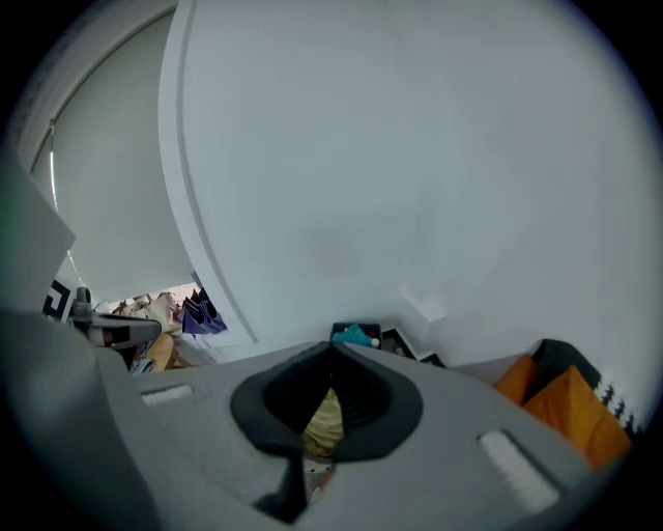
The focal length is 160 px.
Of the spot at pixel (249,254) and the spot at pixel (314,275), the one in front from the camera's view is the spot at pixel (249,254).
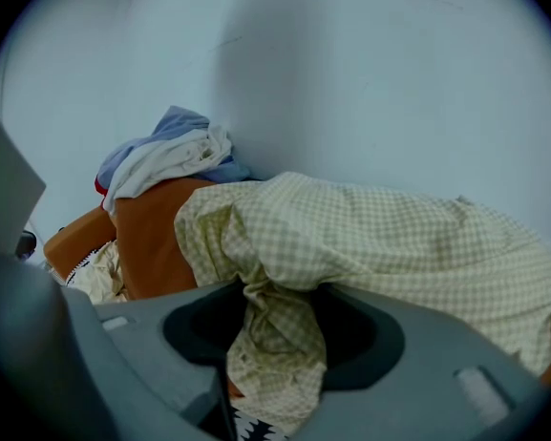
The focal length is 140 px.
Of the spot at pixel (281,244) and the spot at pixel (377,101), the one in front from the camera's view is the spot at pixel (281,244).
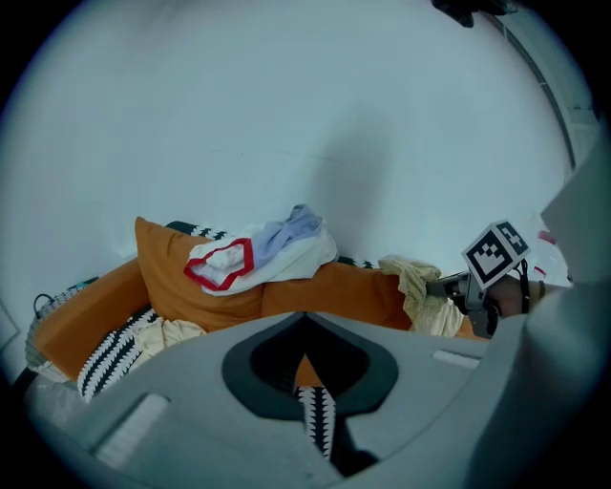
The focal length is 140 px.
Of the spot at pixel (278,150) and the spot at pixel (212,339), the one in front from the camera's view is the spot at pixel (212,339).
